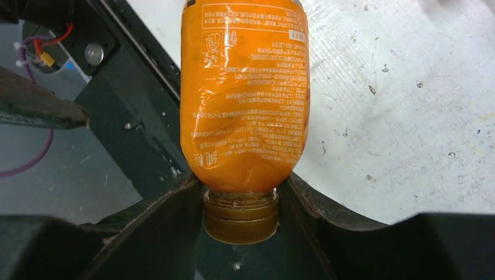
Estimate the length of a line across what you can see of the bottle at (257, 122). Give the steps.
Real span ~ 5.8 cm
Endpoints: (180, 122), (307, 122)
Span in the image = 307 - 180 = 127 px
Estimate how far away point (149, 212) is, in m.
0.078
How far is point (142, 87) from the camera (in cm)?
33.6
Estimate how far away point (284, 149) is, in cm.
11.4
